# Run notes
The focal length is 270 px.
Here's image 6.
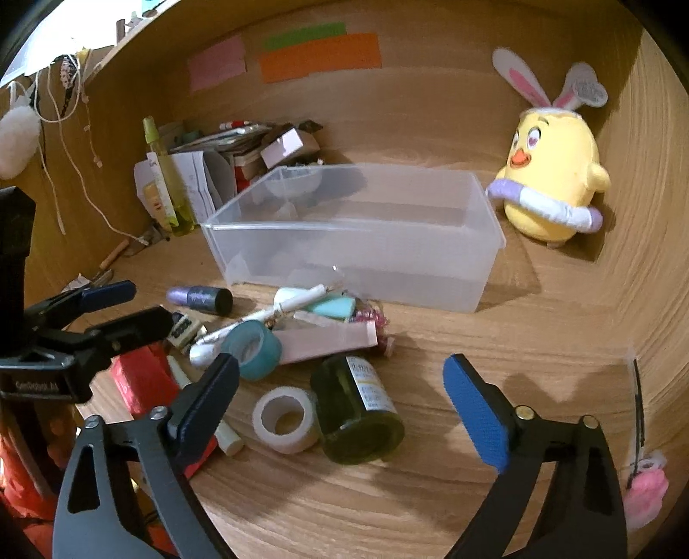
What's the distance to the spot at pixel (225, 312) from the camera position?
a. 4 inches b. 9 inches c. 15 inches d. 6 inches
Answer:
b.
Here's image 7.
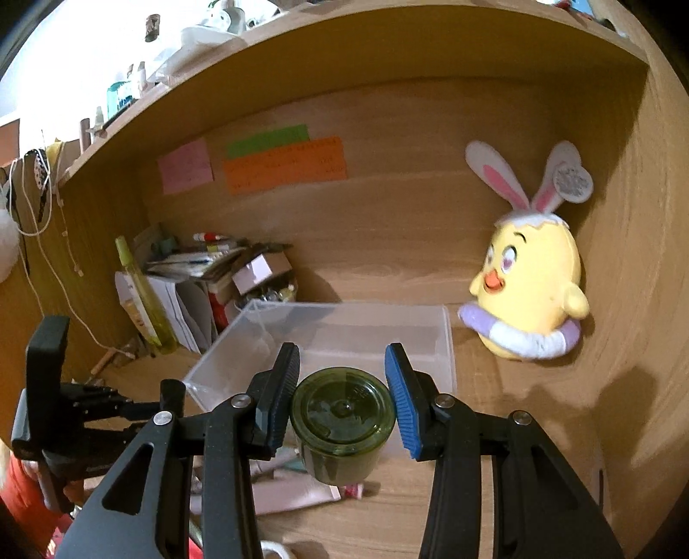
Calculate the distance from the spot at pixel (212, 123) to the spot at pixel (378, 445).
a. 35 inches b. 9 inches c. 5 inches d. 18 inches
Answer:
d.
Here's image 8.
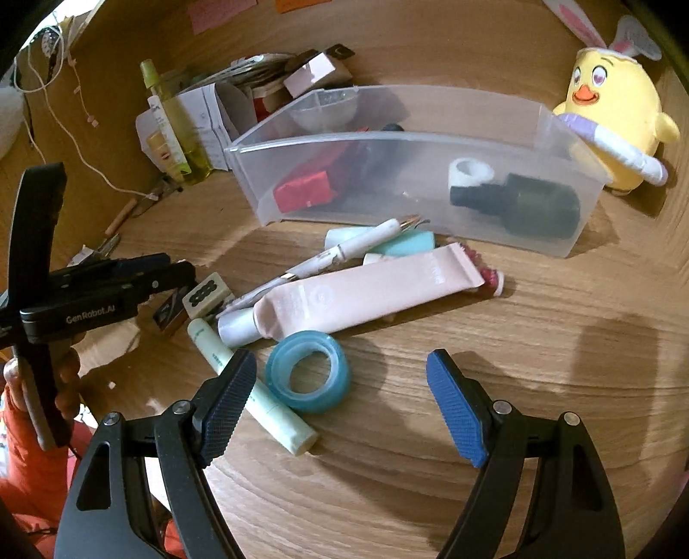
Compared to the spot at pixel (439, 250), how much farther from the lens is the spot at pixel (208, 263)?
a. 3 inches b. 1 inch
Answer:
a.
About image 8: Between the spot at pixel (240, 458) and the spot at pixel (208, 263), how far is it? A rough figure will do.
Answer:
6 inches
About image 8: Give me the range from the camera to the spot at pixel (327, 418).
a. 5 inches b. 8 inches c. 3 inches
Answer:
a.
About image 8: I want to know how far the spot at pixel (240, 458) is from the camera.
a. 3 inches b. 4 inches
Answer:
b.
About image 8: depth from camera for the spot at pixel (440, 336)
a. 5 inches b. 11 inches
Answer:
a.
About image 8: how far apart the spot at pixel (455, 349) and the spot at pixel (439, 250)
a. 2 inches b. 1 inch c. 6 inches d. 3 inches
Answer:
a.
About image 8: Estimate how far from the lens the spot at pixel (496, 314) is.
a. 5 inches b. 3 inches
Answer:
a.
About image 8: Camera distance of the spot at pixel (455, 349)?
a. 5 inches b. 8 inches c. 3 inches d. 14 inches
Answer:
a.
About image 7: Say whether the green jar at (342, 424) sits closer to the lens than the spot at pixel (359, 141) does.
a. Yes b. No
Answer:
a.
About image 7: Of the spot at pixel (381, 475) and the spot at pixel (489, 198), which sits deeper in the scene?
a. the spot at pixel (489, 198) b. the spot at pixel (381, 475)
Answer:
a.
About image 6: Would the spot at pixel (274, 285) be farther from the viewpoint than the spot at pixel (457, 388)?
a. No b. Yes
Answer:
b.
